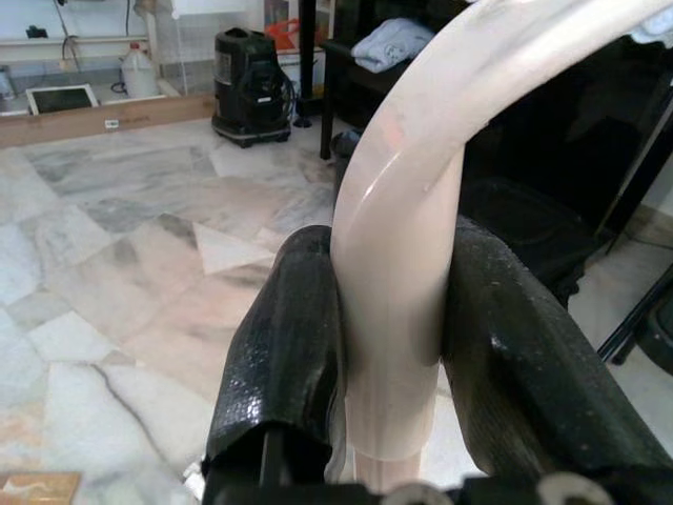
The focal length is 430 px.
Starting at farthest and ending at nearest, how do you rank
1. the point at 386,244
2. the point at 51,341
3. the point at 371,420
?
the point at 51,341 → the point at 371,420 → the point at 386,244

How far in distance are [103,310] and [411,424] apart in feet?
3.60

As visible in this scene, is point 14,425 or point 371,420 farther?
point 14,425

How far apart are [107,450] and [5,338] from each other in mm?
395

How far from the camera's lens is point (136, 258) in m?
1.17

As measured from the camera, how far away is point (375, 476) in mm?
101

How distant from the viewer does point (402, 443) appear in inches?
3.80

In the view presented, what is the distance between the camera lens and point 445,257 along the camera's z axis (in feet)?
0.23

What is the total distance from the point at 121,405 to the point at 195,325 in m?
0.23

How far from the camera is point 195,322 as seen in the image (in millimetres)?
1009

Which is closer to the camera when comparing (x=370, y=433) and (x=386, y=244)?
(x=386, y=244)

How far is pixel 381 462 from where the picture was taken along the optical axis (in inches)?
3.90

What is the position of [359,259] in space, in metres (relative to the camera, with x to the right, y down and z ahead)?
(0.003, 0.002, 0.068)

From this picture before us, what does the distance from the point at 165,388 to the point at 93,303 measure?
0.33 meters

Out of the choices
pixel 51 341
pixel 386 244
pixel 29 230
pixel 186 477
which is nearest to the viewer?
pixel 386 244

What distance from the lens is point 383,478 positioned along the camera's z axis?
101 millimetres

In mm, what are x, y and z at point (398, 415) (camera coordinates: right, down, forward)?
(12, 36, 89)

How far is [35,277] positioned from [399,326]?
128.9cm

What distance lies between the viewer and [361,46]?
130.2cm

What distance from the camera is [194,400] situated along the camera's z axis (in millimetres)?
853

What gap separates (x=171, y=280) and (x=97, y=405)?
0.36 metres

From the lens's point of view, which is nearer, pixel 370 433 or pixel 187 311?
pixel 370 433

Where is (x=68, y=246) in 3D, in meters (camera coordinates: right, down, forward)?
(-0.764, 0.009, 1.191)
